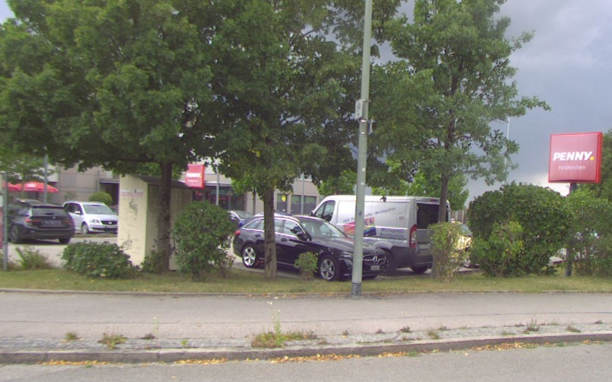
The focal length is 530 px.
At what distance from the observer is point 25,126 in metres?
9.39

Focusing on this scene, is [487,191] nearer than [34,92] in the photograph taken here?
No

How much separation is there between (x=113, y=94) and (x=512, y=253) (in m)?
8.31

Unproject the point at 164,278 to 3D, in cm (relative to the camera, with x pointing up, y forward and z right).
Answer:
(-150, 951, -248)

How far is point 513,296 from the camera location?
29.2 ft

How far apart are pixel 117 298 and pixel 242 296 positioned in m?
1.76

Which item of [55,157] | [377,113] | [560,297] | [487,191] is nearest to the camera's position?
[560,297]

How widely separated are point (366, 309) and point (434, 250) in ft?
12.1

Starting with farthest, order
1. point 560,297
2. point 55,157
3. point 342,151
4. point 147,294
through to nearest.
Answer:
1. point 342,151
2. point 55,157
3. point 560,297
4. point 147,294

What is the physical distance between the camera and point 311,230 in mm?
15041

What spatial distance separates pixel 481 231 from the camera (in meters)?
13.5

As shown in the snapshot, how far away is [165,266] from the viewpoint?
11.3 metres

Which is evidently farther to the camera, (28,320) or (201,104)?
(201,104)

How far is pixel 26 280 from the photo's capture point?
879 centimetres

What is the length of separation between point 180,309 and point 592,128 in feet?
48.1

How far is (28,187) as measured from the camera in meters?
47.4

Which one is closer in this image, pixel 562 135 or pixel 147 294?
pixel 147 294

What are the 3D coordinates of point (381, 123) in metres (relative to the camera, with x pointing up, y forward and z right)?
(1.29, 10.66, 1.52)

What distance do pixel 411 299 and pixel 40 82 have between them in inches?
251

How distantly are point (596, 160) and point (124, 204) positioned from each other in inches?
546

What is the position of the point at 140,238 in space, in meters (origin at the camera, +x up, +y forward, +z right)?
(-1.01, 11.89, -3.57)

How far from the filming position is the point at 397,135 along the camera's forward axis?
10.3 metres

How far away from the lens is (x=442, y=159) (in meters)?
10.6
